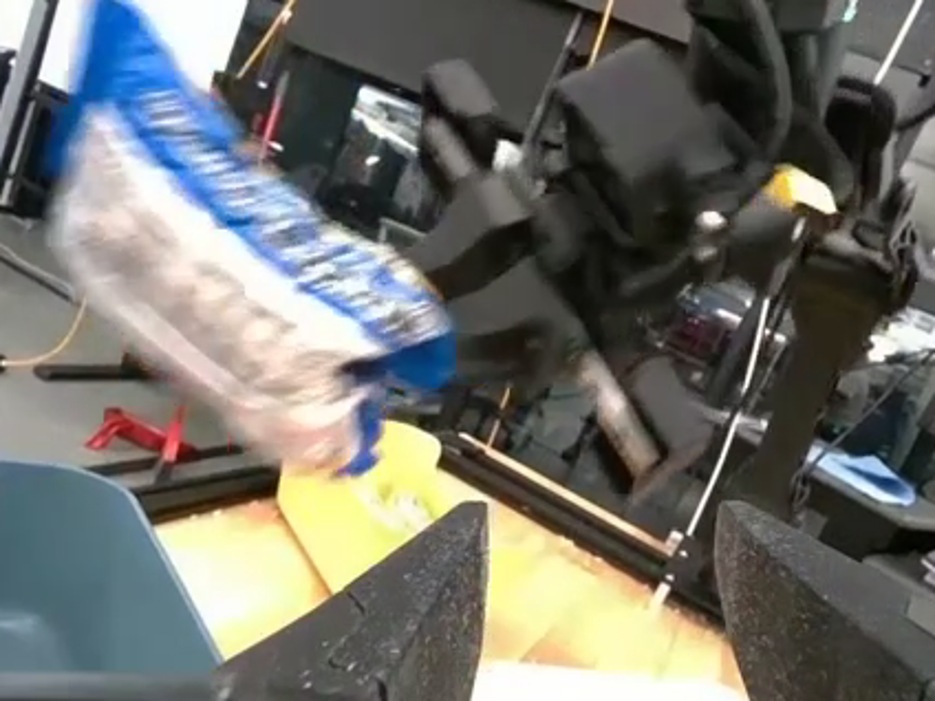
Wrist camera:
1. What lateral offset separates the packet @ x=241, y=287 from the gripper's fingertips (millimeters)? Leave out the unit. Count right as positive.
-90
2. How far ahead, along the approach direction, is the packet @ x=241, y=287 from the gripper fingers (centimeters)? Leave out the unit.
9.6
